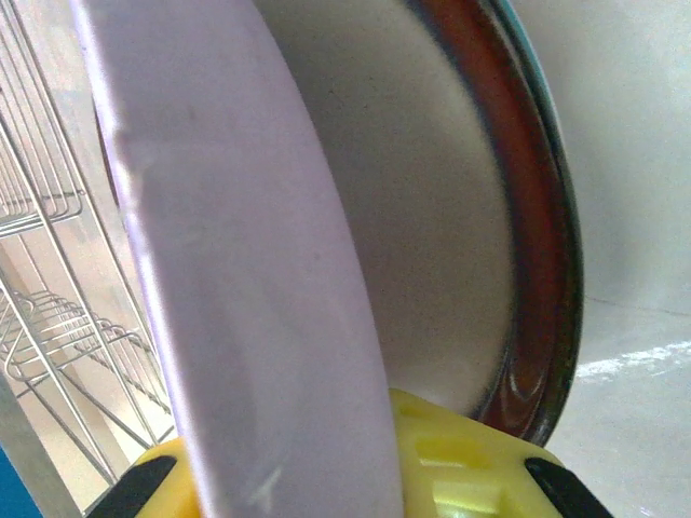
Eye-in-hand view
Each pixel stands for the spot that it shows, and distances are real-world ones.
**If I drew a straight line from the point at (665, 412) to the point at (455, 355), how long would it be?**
roughly 5.2 centimeters

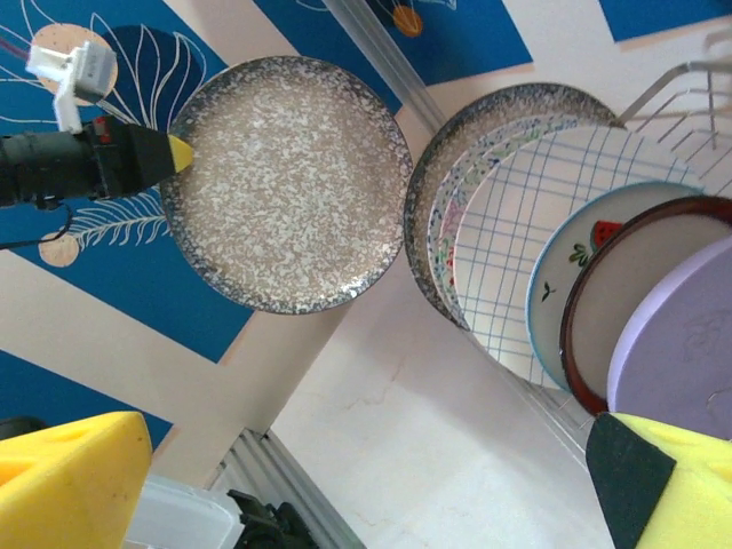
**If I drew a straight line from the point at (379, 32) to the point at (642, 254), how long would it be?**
roughly 66.6 centimeters

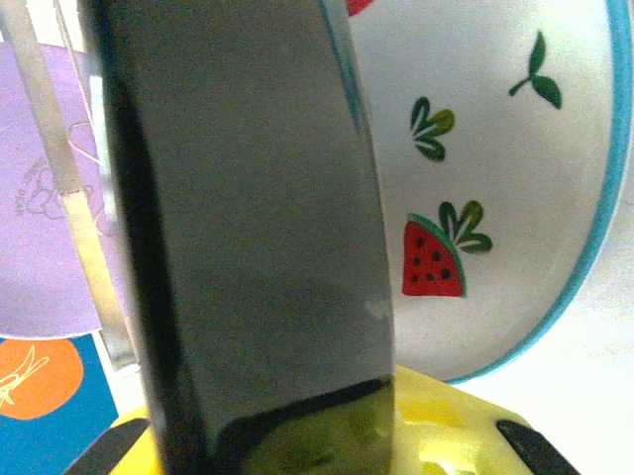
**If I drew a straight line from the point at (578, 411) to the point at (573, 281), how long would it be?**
roughly 4.7 centimeters

